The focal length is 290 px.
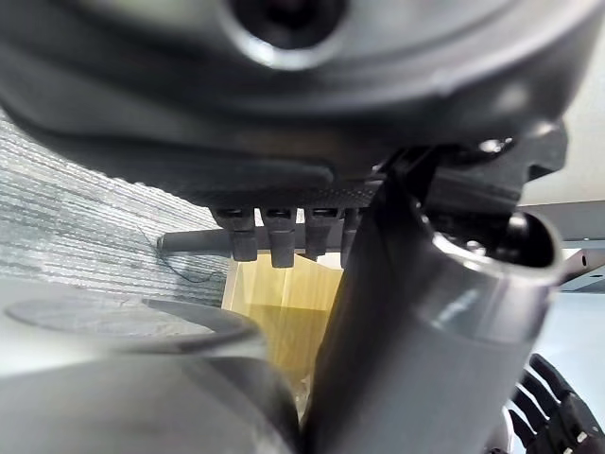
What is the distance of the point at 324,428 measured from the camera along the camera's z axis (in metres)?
0.08

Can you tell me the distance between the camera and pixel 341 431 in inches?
3.06

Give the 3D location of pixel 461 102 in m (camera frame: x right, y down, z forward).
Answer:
(0.027, -0.025, 0.053)

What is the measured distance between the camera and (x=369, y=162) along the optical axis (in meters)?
0.07

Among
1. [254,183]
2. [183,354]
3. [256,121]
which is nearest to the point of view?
[256,121]

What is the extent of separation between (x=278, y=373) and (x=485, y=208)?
0.341ft

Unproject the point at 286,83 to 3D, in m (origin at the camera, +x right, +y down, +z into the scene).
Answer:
(-0.005, -0.025, 0.047)

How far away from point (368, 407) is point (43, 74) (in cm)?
9.2

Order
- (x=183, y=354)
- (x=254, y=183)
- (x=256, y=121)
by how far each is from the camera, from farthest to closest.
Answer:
(x=183, y=354)
(x=254, y=183)
(x=256, y=121)

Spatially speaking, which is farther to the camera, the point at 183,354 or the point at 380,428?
the point at 183,354

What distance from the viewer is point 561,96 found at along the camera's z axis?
0.06 metres

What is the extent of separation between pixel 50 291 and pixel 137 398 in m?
0.28

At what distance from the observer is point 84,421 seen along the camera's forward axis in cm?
7.6

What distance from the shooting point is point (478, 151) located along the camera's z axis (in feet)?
0.21

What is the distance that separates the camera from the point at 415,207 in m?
0.06

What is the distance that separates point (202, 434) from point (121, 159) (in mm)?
75

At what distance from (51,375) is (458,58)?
0.454 ft

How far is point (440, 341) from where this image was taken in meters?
0.06

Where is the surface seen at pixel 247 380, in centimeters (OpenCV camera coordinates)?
(-2.5, 5.1, 10.4)

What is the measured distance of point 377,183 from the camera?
78 mm

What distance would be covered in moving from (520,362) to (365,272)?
38 mm
